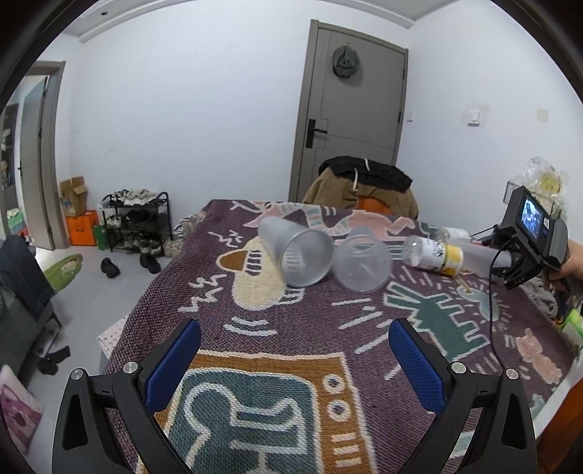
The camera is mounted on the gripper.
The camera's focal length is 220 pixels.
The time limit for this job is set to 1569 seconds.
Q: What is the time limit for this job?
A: 1569 seconds
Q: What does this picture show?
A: A room with white walls and a large surface covered in patterned cloth, holding several cylindrical containers and some piled clothing, with gripper jaws in the foreground and another hand-held device at the right.
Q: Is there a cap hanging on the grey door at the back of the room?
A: Yes, a dark cap is hanging near the top of the door.
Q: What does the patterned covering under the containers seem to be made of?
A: Woven fabric
Q: Say the depth of the jacket at (361, 186). [mm] Return JSON.
A: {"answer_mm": 1095}
